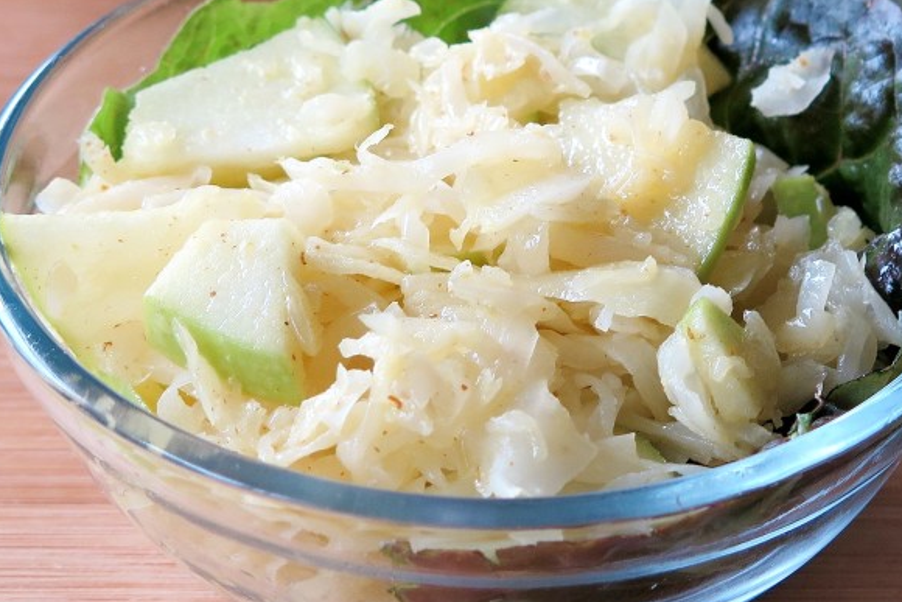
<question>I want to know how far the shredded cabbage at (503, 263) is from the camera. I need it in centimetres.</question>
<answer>31.3 cm</answer>
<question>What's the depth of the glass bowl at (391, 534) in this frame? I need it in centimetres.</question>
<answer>27.9 cm</answer>
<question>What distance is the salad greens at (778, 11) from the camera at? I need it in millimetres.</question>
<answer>355 mm</answer>
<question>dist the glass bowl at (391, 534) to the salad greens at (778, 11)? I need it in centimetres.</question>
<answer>10.6 cm</answer>
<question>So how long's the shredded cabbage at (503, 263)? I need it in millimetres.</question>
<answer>103 mm</answer>
